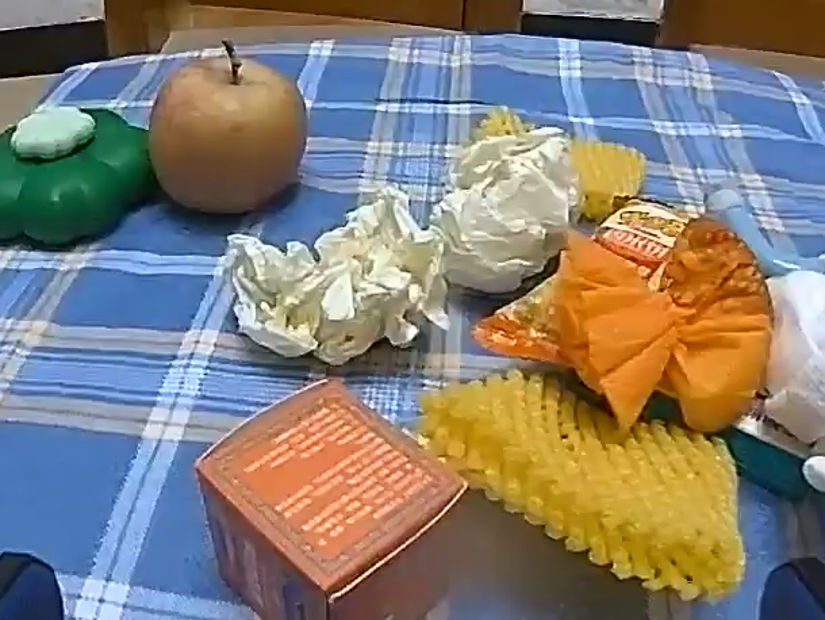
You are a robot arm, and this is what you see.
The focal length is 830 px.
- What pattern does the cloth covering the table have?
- The cloth has a plaid pattern of crossing stripes.
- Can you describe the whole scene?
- A table covered with a blue checked cloth holds an assortment of items, including an apple, a green flower-shaped object, crumpled white paper and an orange box with printed text. Yellow foam netting and orange wrappers are piled toward the right, and dark gripper tips show at the bottom corners.
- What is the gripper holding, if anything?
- Nothing
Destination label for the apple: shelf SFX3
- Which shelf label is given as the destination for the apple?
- SFX3
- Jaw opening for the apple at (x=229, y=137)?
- About 2.6 inches, judging by the image.
